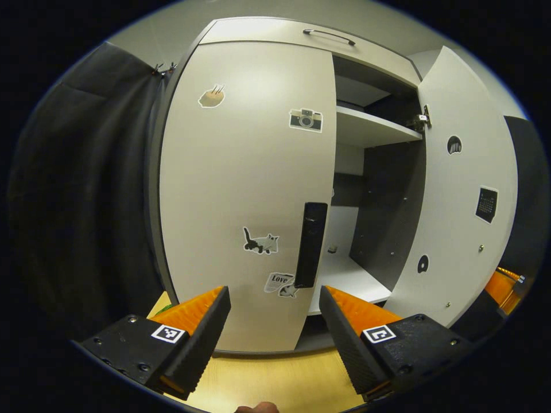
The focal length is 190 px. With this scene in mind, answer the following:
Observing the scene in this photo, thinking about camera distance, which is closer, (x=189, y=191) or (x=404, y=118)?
(x=189, y=191)

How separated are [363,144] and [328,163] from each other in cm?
34.3

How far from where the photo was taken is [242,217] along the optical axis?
24.8cm

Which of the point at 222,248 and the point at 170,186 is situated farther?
the point at 222,248

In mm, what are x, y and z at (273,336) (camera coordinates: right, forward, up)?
(-5, 323, -339)

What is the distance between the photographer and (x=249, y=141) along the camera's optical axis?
22.9 cm

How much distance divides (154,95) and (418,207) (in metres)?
1.27

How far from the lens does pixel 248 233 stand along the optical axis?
254mm

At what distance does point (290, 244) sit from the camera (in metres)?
0.27

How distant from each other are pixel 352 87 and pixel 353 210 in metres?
0.45

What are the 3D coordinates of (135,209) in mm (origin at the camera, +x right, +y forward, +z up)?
(-686, 712, -14)

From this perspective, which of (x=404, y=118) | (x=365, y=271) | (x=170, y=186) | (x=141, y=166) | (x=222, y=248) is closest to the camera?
(x=170, y=186)

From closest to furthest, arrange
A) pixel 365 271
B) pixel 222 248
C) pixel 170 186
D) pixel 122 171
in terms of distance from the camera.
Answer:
pixel 170 186 < pixel 222 248 < pixel 365 271 < pixel 122 171

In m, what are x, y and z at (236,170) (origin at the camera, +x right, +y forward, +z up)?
(-0.051, 0.234, 0.055)

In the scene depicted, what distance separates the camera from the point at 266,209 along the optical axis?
0.25 m

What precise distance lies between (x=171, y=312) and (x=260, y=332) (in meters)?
0.33

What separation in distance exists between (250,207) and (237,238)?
5.5cm

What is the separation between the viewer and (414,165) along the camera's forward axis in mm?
332

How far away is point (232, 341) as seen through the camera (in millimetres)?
312

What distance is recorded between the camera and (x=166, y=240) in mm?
239

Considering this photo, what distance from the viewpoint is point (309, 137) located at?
0.777ft

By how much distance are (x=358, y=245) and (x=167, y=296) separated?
88.9cm
